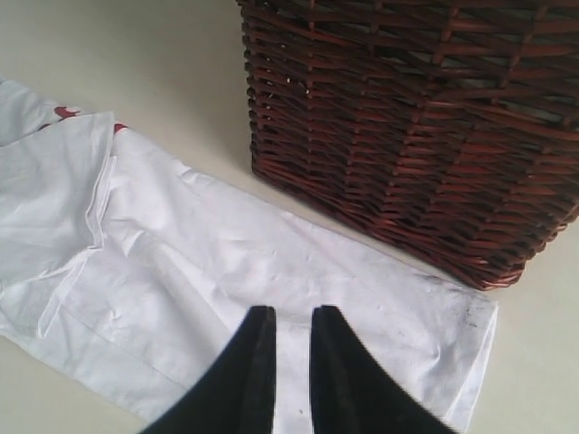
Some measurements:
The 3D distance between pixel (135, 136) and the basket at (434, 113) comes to 35 cm.
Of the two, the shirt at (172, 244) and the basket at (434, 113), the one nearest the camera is the basket.
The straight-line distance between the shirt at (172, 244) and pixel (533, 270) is 34 cm.
